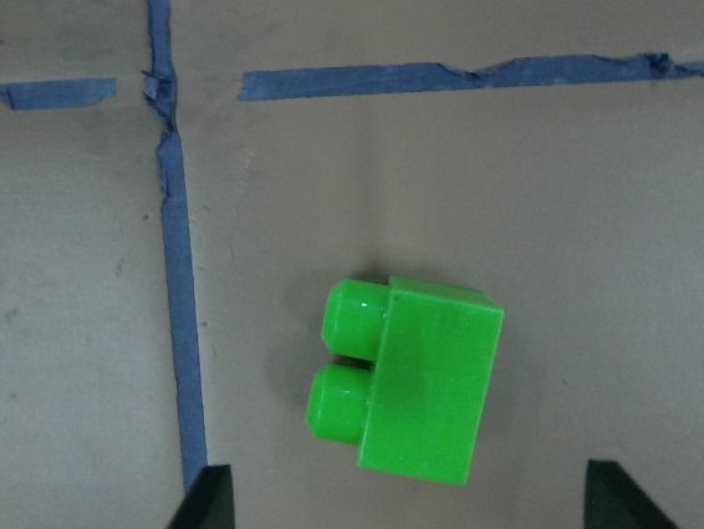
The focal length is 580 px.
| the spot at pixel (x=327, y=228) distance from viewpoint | 21.6 centimetres |
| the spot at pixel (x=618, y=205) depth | 21.1 centimetres |
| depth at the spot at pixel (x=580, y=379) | 22.0 centimetres |
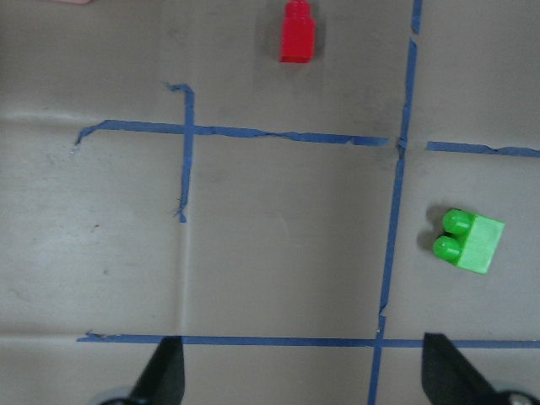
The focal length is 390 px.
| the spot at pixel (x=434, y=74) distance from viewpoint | 43.5 centimetres |
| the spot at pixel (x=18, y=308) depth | 43.6 centimetres |
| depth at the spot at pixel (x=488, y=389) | 11.1 centimetres |
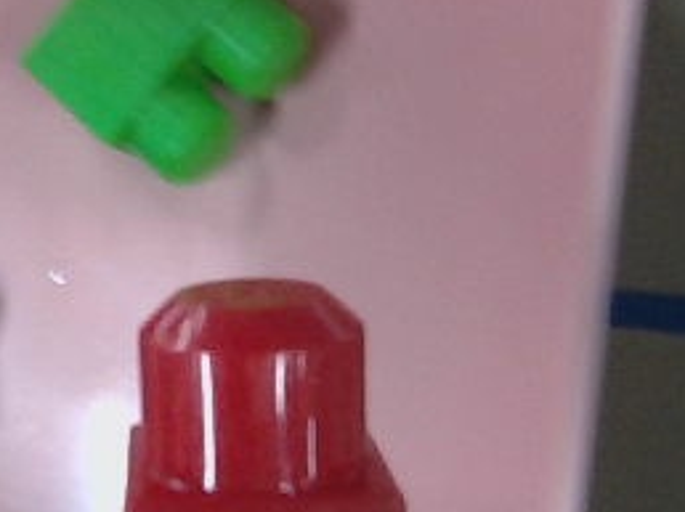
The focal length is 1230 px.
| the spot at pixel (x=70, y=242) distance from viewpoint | 37.3 centimetres |
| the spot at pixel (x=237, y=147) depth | 36.1 centimetres |
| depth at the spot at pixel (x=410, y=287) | 34.8 centimetres |
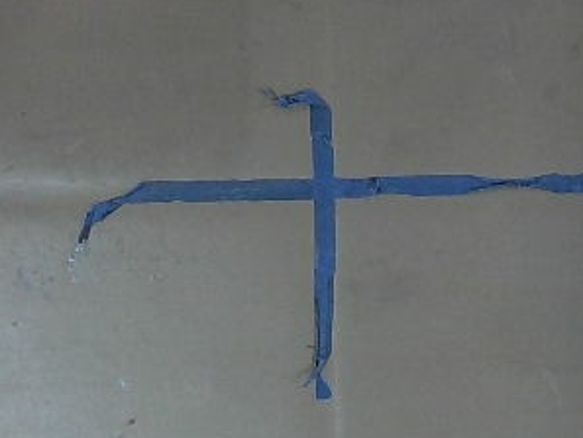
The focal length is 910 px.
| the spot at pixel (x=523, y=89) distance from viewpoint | 44.0 centimetres |
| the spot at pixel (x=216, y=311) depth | 44.2 centimetres |
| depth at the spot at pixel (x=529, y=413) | 43.9 centimetres |
